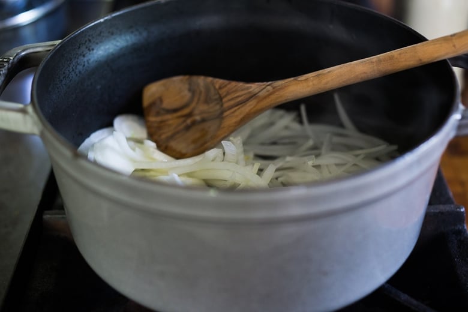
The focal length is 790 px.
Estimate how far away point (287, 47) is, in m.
0.549
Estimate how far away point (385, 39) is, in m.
0.498
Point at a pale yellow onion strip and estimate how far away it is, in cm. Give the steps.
Location: (219, 168)
Opposite edges: (171, 168), (260, 177)
Size in pixels = sqrt((260 - 171)^2 + (177 - 168)^2) = 89 px
Physical size: about 5.5 cm
Distance = focal length * physical size / size in pixels = 790 * 5.5 / 89 = 48.8 cm
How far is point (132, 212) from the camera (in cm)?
37.7
